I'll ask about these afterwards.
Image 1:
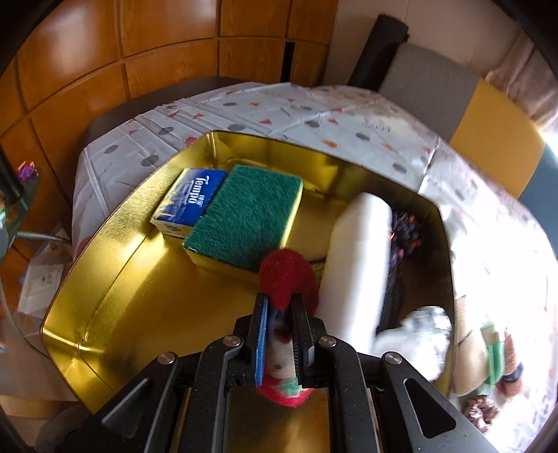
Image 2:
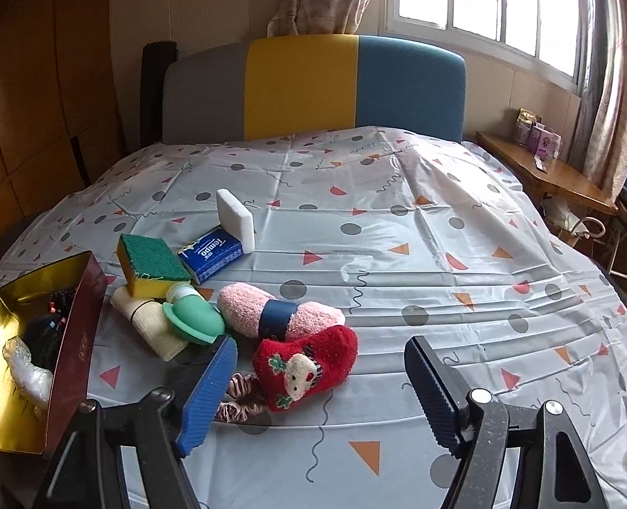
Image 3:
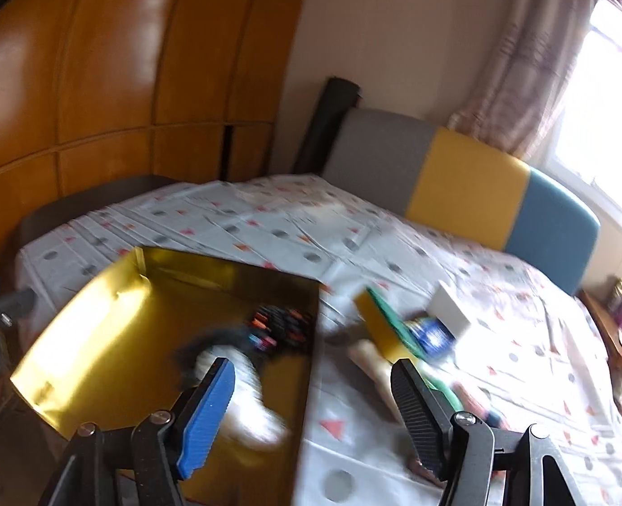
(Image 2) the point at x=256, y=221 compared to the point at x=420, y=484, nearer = The point at x=420, y=484.
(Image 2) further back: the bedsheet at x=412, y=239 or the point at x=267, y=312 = The bedsheet at x=412, y=239.
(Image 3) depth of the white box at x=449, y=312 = 14.6 in.
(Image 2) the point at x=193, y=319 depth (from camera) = 8.8 in.
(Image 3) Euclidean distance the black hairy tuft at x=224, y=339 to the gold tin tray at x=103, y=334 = 6.6 in.
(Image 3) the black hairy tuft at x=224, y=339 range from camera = 10.0 in.
